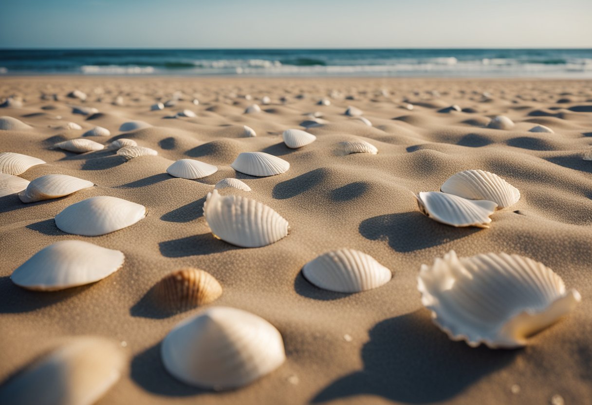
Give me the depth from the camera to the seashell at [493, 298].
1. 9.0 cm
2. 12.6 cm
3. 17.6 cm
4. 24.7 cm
4. 24.7 cm
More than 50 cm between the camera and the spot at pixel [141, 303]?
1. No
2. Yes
1. No
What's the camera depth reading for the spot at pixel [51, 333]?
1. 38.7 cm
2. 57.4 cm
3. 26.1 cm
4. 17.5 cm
3. 26.1 cm
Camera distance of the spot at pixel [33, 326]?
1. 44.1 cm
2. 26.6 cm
2. 26.6 cm
